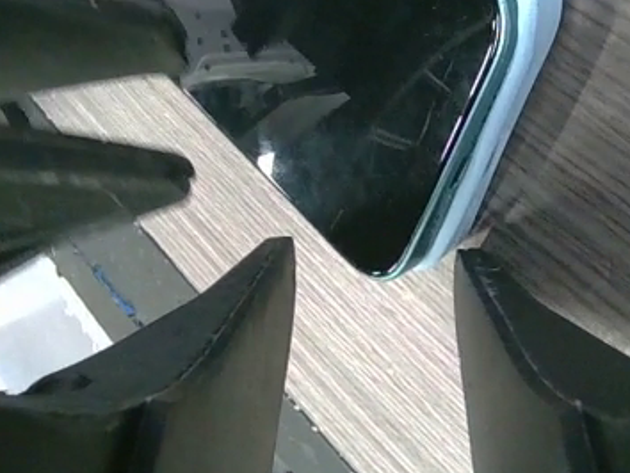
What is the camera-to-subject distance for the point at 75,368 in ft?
0.28

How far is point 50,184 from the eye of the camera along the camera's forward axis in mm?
127

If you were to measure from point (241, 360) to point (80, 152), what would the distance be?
0.173 feet

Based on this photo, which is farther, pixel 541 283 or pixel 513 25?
pixel 541 283

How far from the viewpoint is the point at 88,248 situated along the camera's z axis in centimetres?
33.9

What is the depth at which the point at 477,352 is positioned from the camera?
4.27 inches

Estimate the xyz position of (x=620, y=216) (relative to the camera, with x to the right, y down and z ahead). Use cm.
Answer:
(5.3, -0.3, 11.6)

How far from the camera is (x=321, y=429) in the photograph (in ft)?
0.79

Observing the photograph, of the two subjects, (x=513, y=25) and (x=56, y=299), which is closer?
(x=513, y=25)

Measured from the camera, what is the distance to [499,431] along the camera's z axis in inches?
3.52

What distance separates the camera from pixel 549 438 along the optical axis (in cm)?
6.3

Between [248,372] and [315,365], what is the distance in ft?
0.41

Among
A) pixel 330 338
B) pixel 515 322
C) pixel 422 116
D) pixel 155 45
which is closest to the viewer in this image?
pixel 515 322

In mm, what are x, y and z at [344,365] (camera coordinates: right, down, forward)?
(9, 38, 209)

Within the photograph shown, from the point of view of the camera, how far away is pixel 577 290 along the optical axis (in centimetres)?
13.0

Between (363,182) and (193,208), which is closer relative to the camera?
(363,182)

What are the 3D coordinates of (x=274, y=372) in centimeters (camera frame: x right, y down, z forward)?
(-0.7, 2.3, 12.4)

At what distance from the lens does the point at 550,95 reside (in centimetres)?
11.6

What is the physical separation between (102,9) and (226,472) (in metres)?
0.09

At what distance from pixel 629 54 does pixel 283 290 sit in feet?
0.24

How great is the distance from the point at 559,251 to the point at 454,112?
0.04m

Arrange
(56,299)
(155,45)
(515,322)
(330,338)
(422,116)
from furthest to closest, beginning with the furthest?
(56,299) → (330,338) → (155,45) → (422,116) → (515,322)

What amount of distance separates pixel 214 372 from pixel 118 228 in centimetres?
23.2
